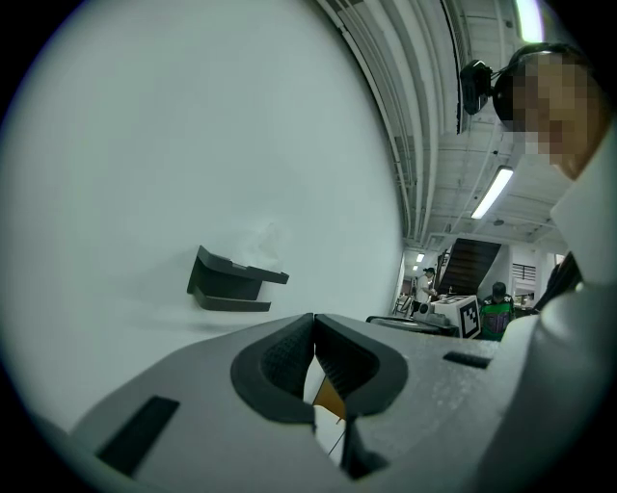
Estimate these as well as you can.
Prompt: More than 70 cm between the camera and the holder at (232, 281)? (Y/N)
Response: N

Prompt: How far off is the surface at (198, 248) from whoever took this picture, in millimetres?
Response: 238 mm

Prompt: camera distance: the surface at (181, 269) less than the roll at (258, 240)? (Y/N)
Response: Y

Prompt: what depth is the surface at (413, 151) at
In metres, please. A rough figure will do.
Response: 1.24 m

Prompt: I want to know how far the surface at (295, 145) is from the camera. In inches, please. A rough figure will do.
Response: 15 in

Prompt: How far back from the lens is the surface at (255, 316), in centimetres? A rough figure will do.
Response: 36 cm

